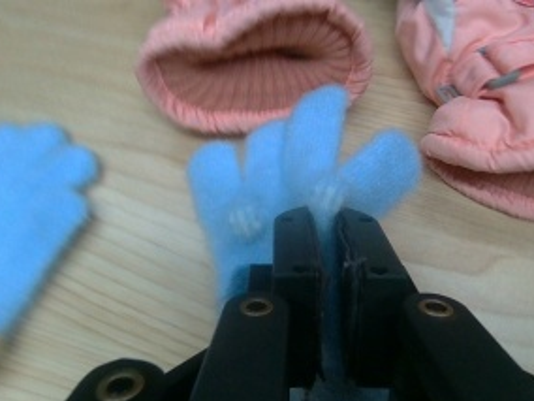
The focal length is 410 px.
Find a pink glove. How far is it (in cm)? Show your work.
Position in the image: (235, 53)
Endpoints: (138, 66), (369, 66)
Size in pixels = 369 − 138 = 231 px
Physical size ≈ 9.5 cm
Depth = focal length × physical size / size in pixels = 410 × 9.5 / 231 = 16.9 cm
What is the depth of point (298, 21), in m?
0.159
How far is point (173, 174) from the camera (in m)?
0.183
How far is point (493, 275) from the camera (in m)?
0.162
